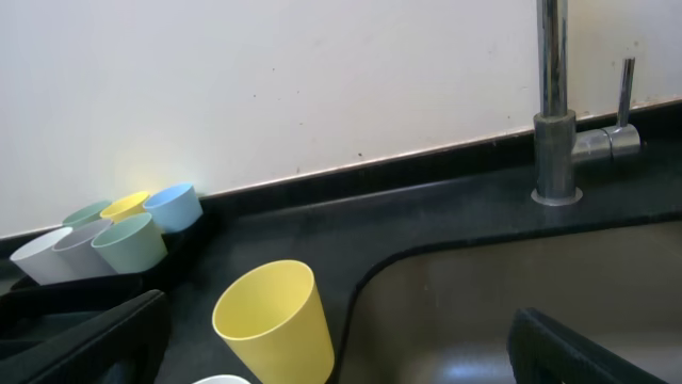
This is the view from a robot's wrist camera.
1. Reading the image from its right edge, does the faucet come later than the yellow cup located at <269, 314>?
No
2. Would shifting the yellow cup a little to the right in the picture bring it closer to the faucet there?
Yes
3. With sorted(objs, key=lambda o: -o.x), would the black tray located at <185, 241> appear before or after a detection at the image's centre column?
After
